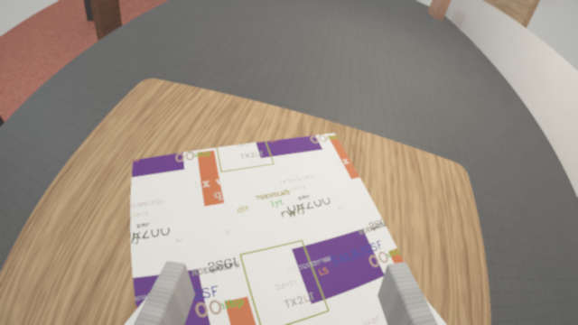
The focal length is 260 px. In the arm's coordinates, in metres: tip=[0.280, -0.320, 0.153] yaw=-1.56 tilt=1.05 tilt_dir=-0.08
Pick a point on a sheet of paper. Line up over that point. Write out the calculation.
Sheet of paper: pixel (263, 233)
Spot straight below the gripper: (267, 310)
Offset right in the image: about -0.005 m
Offset up in the image: about 0.060 m
Image right, in the arm's axes = (cos(yaw), sin(yaw)) = (cos(-1.56), sin(-1.56)) = (0.011, -1.000)
Image up, in the arm's axes = (-sin(yaw), cos(yaw)) = (1.000, 0.011)
Move = offset right * image right + offset up * image up = -0.005 * (0.011, -1.000) + 0.060 * (1.000, 0.011) = (0.060, 0.006) m
New position = tip + move = (0.280, -0.320) + (0.060, 0.006) = (0.340, -0.314) m
Length of the move = sqrt(0.060^2 + 0.006^2) = 0.060 m
Already lined up (within 0.02 m)? 0.060 >= 0.02, so no
